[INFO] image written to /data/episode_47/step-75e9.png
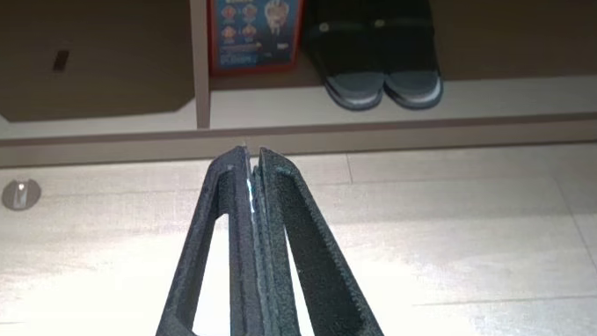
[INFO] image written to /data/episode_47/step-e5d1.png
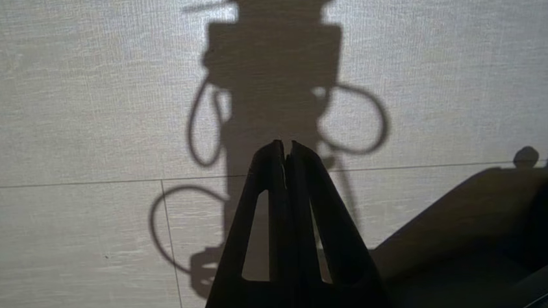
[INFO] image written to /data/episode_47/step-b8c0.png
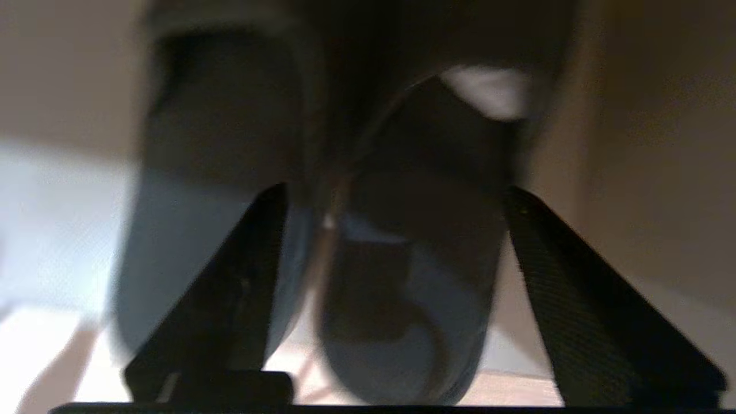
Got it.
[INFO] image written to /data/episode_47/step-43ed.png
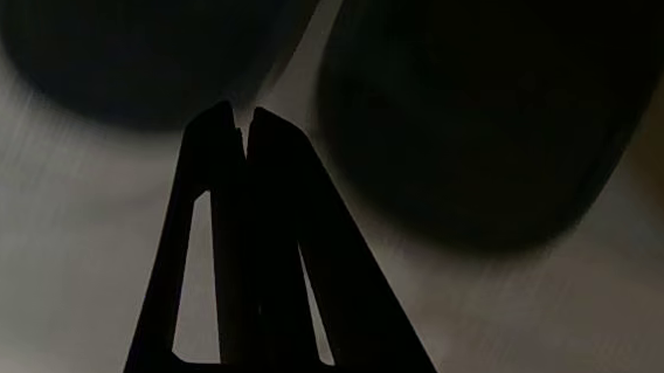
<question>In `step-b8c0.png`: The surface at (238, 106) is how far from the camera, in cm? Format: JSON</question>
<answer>{"result_cm": 15.6}</answer>
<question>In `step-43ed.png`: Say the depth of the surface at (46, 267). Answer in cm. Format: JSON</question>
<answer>{"result_cm": 28.2}</answer>
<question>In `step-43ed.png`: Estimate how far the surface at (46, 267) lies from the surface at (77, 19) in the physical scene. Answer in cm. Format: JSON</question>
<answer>{"result_cm": 13.2}</answer>
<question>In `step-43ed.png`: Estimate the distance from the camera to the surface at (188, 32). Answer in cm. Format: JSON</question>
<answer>{"result_cm": 18.9}</answer>
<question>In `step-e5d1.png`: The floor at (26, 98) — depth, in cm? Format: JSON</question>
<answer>{"result_cm": 42.0}</answer>
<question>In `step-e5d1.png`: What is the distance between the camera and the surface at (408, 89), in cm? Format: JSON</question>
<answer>{"result_cm": 43.4}</answer>
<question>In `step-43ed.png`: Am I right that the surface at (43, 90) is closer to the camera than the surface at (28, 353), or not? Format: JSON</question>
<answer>{"result": true}</answer>
